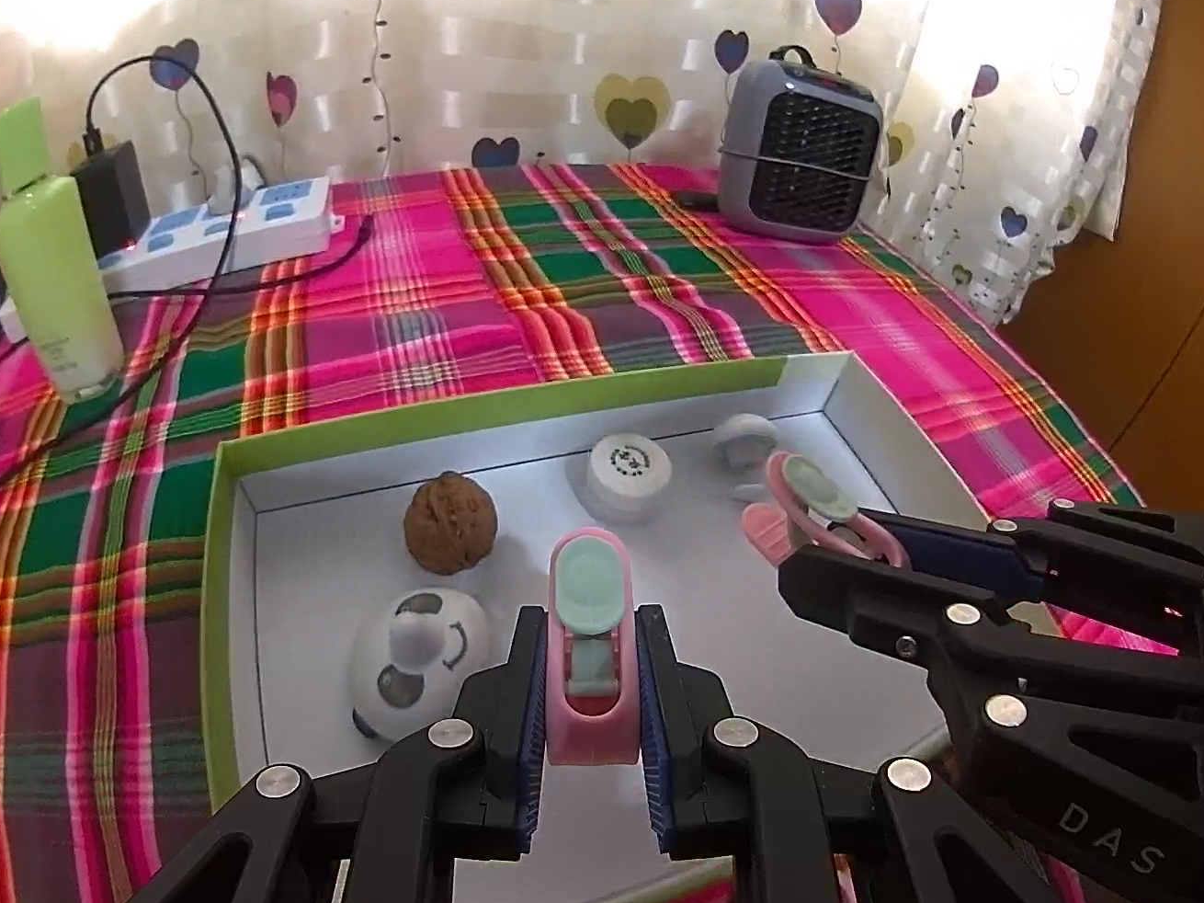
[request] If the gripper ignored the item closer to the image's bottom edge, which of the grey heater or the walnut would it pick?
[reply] the grey heater
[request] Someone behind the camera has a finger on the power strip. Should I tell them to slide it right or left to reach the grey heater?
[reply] right
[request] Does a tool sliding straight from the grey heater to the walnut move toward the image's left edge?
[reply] yes
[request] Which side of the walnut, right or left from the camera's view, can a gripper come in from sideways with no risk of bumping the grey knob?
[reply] left
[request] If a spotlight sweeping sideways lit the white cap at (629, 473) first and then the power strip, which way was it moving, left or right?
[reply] left
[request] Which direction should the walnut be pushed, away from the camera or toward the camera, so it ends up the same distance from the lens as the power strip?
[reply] away from the camera
